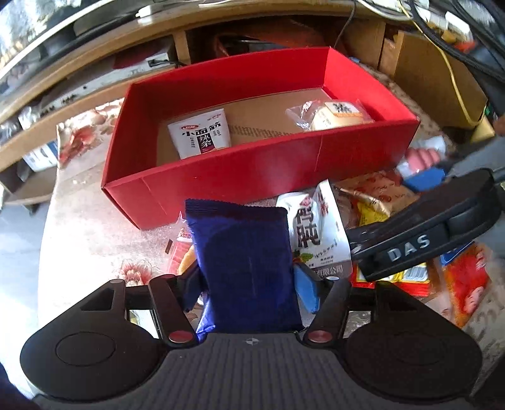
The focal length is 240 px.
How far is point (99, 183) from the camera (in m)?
0.244
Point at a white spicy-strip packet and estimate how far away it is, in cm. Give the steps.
Position in the image: (200, 134)
Edge pixels: (172, 141), (228, 126)
Size in the image = sqrt((228 - 172)**2 + (141 - 126)**2) = 58 px
Real size ~ 6.2 cm
Depth = focal length * real size / size in the image = 240 * 6.2 / 58 = 25.7 cm
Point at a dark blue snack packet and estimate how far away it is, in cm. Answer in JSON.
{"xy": [243, 261], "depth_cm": 13.5}
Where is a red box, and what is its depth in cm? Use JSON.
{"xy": [252, 170], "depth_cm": 17.7}
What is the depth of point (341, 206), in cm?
20.7
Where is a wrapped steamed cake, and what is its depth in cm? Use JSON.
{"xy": [334, 114], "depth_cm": 20.9}
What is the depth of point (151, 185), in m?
0.161
